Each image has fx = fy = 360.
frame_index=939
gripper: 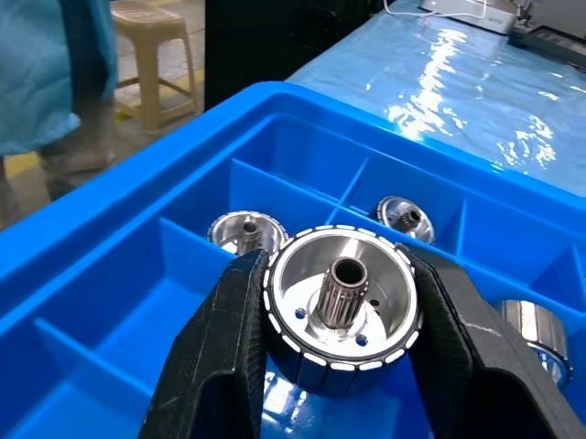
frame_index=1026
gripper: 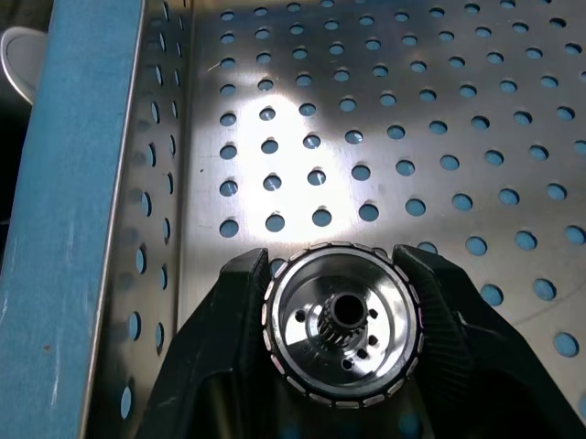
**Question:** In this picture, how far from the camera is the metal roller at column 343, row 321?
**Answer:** 77 millimetres

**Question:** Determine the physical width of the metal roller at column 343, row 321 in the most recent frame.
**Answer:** 34 millimetres

